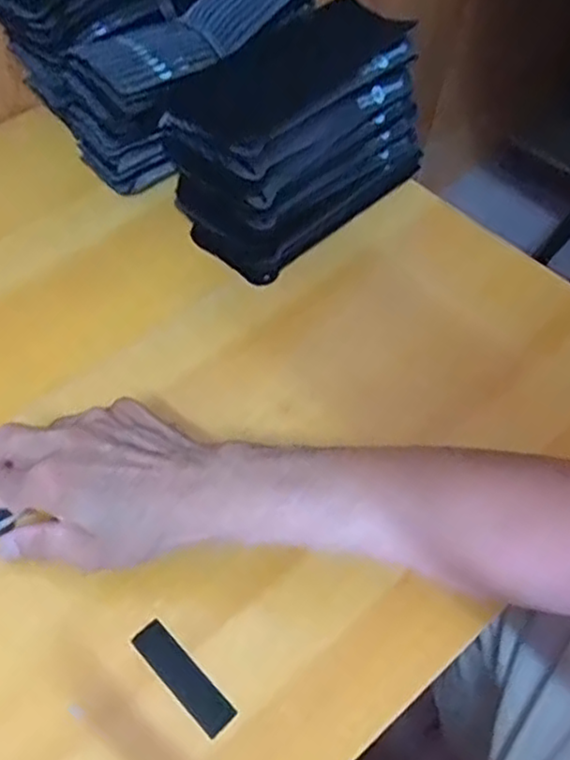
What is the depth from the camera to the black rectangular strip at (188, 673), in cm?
38.1
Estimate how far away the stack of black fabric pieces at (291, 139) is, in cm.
53.6
